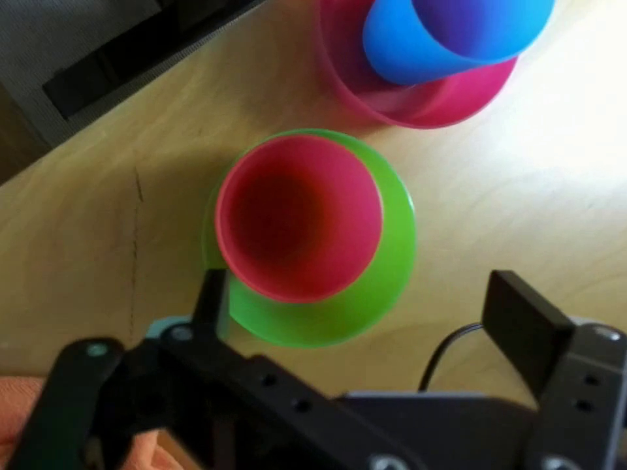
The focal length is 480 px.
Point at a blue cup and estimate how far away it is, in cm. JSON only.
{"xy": [399, 49], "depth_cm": 25.1}
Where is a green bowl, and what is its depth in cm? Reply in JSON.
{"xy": [326, 320], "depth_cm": 25.3}
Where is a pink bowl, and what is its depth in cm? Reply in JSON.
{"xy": [471, 98], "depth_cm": 28.2}
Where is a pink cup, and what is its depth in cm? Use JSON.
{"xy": [301, 219], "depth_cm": 28.6}
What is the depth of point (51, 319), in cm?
28.5
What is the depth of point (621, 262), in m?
0.341
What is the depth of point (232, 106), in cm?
29.4
